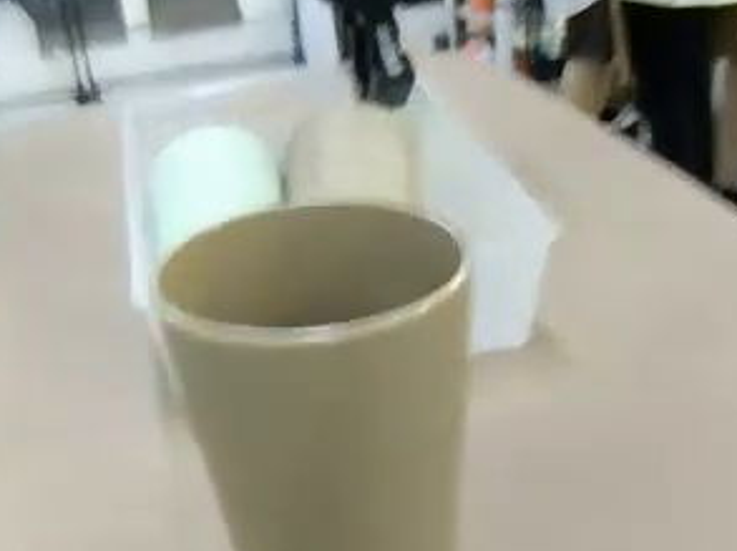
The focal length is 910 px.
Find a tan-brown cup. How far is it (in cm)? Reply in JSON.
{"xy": [308, 456], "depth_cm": 22.8}
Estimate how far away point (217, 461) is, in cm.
24.5
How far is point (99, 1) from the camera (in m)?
3.604
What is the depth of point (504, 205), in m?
0.493
